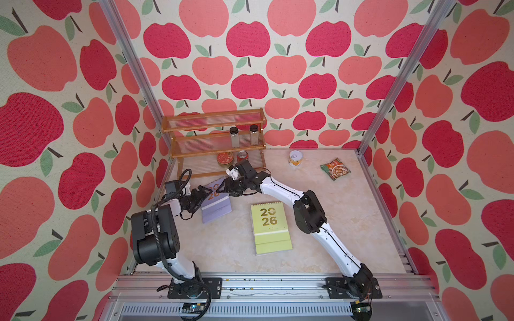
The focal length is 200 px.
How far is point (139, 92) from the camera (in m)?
0.923
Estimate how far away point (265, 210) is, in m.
0.892
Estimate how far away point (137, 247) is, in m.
0.467
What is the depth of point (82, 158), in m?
0.610
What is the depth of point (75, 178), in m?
0.589
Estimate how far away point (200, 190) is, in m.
0.877
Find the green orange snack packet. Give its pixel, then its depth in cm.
(335, 169), 109.3 cm
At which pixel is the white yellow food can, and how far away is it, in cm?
(295, 156), 111.3 cm
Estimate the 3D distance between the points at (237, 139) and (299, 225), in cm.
52.0
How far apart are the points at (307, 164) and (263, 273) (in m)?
0.640
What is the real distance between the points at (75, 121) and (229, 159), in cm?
66.5
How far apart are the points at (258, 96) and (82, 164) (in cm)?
76.7
